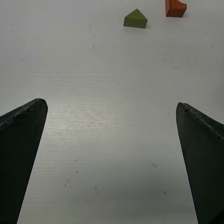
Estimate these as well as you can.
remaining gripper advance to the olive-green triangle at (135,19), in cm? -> 24.4 cm.
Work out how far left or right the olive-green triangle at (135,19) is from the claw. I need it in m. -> Right: 0.030 m.
